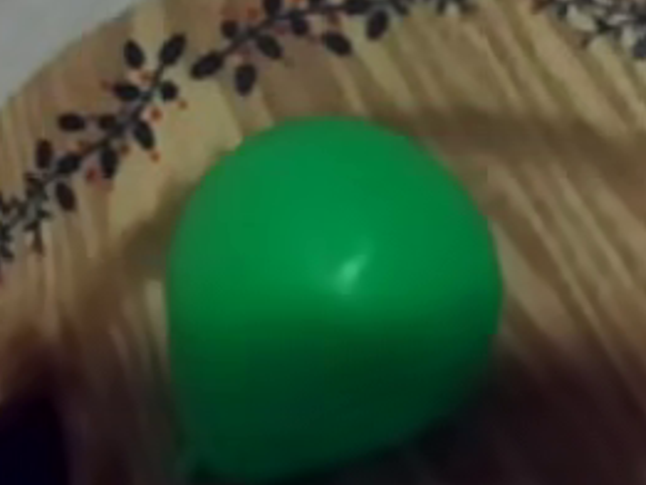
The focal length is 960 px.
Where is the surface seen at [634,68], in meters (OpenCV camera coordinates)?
(0.075, -0.042, 0.221)

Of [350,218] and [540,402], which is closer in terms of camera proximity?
[350,218]

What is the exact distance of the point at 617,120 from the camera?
0.222 meters

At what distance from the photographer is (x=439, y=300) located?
0.189m

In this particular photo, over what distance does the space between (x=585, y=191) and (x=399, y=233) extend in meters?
0.061

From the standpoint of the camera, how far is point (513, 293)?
0.225 metres

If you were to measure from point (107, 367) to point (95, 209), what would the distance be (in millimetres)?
40

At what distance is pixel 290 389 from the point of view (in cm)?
19.2

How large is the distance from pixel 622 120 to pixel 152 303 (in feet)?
0.406

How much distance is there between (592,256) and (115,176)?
0.392ft

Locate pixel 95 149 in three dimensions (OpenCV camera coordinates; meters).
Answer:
(-0.058, -0.023, 0.240)

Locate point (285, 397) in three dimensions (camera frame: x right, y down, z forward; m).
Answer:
(-0.008, 0.031, 0.193)

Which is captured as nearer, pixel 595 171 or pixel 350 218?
pixel 350 218

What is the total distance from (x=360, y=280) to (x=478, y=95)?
0.225 feet

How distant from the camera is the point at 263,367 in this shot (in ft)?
0.626

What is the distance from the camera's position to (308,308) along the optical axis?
18.5cm

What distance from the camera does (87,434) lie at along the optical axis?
239mm

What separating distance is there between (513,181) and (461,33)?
39 millimetres

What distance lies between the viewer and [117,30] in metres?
0.243

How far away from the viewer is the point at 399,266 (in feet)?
0.609
